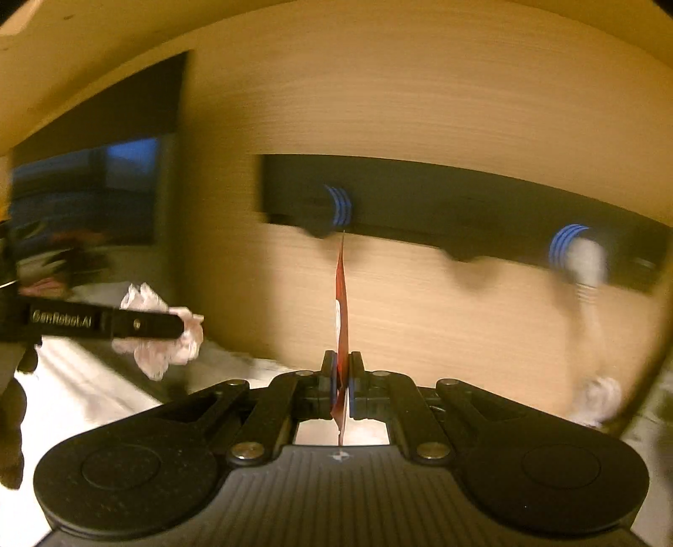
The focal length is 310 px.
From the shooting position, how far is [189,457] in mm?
50

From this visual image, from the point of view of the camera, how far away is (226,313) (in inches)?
17.61

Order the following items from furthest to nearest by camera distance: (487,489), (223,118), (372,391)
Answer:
(223,118)
(372,391)
(487,489)

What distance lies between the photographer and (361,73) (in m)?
0.278

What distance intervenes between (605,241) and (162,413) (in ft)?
1.191

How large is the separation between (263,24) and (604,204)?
45.5 centimetres

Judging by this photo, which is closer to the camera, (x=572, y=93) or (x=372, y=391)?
(x=372, y=391)

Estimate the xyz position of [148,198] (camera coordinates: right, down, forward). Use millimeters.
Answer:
(-279, -126, 370)

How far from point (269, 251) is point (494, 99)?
31.6 cm

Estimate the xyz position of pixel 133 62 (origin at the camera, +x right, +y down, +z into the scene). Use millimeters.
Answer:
(-385, -409, 359)

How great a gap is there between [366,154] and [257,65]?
7.53 inches

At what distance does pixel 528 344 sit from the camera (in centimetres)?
32.3

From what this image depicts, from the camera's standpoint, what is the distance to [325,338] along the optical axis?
40.8 cm

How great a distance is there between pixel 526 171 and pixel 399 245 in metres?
0.159

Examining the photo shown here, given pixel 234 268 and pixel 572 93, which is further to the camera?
pixel 234 268

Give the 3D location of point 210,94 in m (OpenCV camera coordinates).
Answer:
(-0.182, -0.261, 0.339)

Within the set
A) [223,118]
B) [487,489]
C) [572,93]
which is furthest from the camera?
[223,118]

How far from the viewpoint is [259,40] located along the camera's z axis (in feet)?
0.973

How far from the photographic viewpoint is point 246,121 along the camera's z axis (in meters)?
0.338

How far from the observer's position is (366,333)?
386mm

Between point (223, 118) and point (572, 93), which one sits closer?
point (572, 93)

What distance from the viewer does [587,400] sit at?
290 millimetres

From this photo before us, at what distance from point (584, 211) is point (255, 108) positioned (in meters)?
0.388
